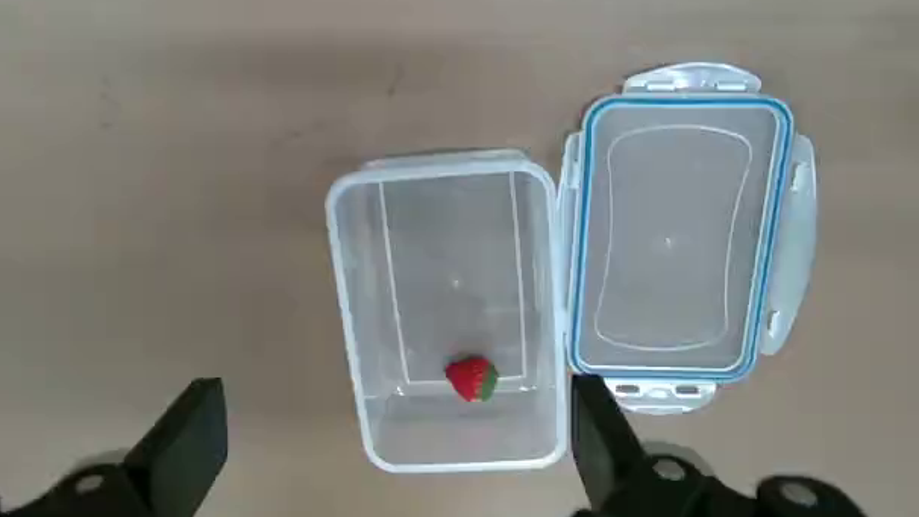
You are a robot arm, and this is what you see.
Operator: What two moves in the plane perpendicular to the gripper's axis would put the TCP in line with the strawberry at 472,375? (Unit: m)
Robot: You'd move 0.034 m right and 0.118 m down.
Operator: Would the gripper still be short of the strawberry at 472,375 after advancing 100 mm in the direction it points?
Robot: Yep.
